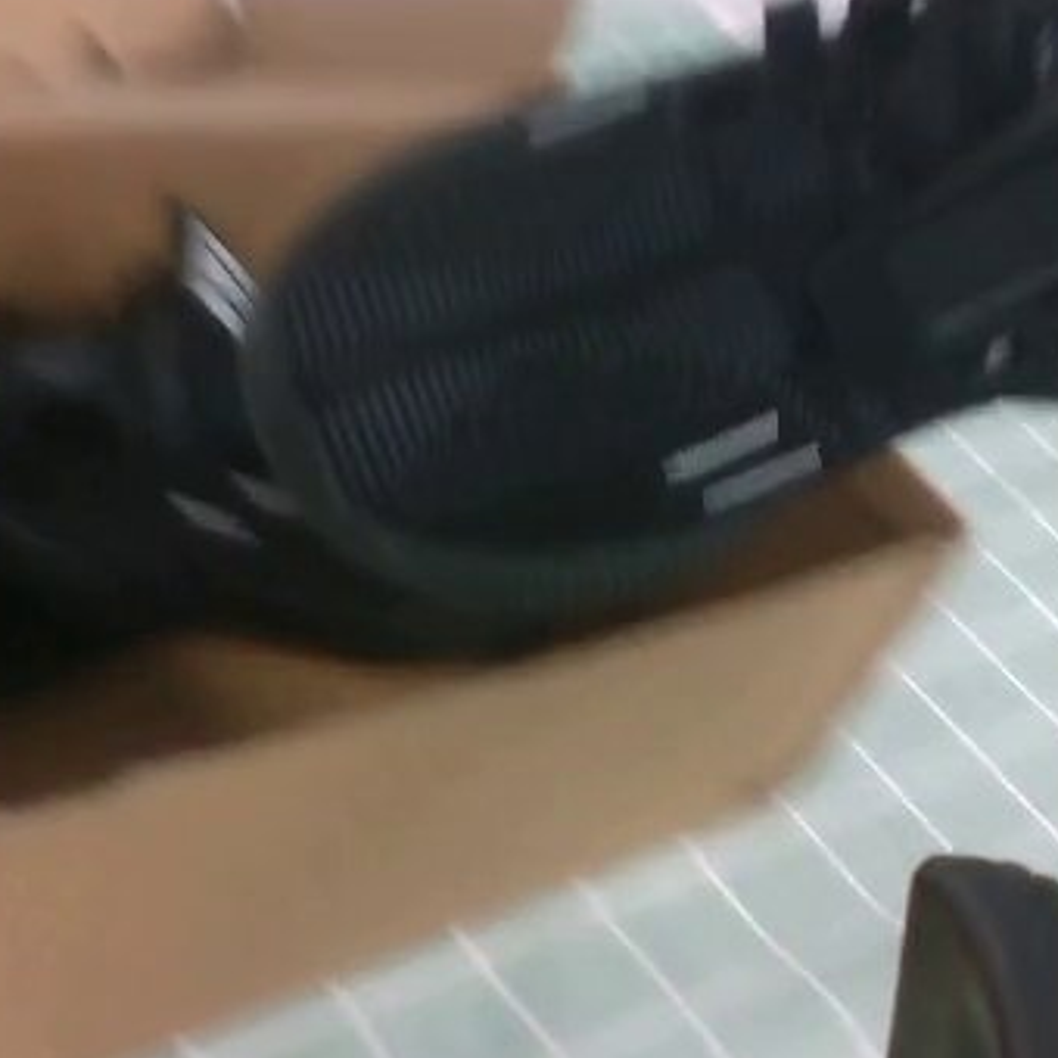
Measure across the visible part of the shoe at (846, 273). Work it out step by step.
Real size ≈ 7.8 cm
Edges: (760, 50), (906, 430)
Size in pixels = √((906 − 760)² + (430 − 50)²) = 407 px
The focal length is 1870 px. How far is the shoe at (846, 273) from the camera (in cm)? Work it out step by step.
Depth = focal length × real size ÷ size in pixels = 1870 × 7.8 ÷ 407 = 35.8 cm
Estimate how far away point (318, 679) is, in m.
0.561
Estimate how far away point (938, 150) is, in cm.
33.4
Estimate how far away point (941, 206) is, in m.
0.334
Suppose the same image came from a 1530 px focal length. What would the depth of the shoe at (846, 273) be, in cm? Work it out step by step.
Depth = focal length × real size ÷ size in pixels = 1530 × 7.8 ÷ 407 = 29.3 cm
